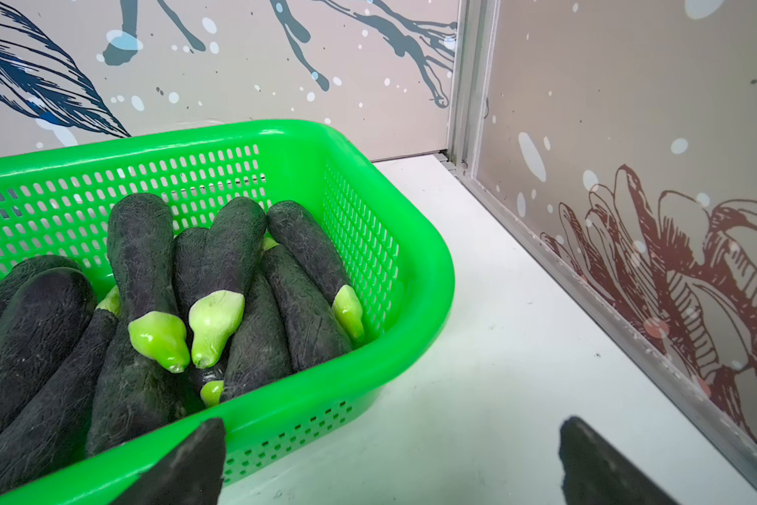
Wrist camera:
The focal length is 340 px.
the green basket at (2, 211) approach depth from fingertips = 16.3 cm
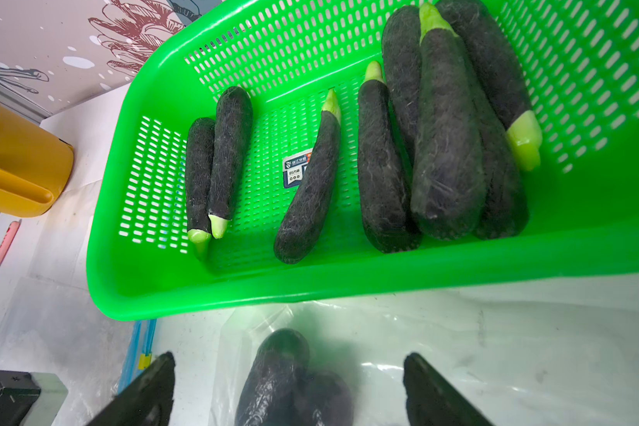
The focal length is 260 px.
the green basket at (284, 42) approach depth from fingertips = 24.8 cm
